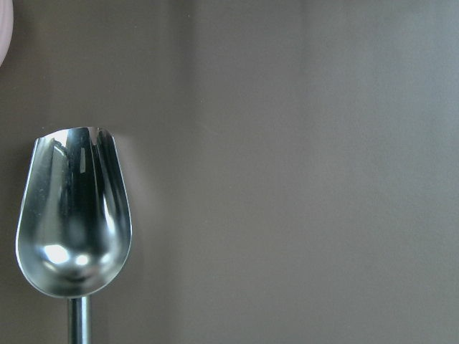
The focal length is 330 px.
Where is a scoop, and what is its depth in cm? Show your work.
Location: (74, 234)
Edge pixels: (63, 298), (92, 126)
Size in pixels = √((92 - 63)² + (298 - 126)²) = 174 px
Actual size ≈ 15.0 cm
Distance = focal length × actual size / size in pixels = 330 × 15.0 / 174 = 28.4 cm
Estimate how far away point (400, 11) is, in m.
0.311
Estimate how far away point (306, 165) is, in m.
0.316
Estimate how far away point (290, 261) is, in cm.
31.9
